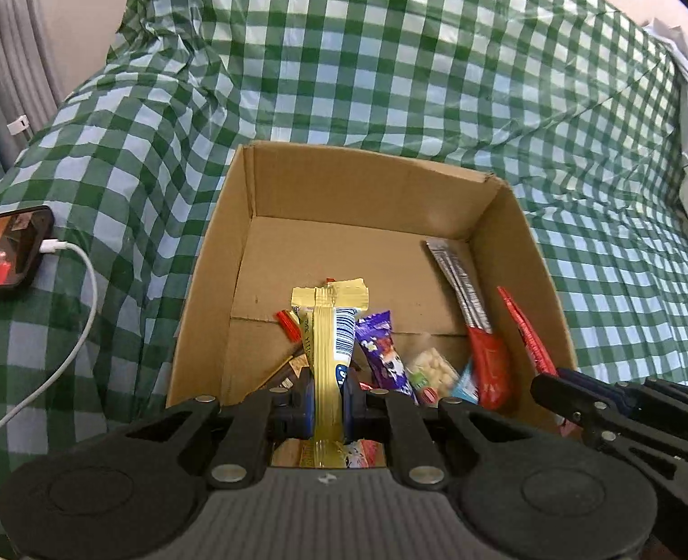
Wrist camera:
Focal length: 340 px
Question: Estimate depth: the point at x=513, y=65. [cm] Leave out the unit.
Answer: 45.5

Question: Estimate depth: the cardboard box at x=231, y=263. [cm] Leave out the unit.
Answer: 29.3

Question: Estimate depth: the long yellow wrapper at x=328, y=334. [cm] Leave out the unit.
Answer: 14.4

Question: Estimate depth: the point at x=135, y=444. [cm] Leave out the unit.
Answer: 5.7

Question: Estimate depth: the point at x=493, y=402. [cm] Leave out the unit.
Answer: 25.7

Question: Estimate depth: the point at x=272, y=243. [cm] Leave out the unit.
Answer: 35.6

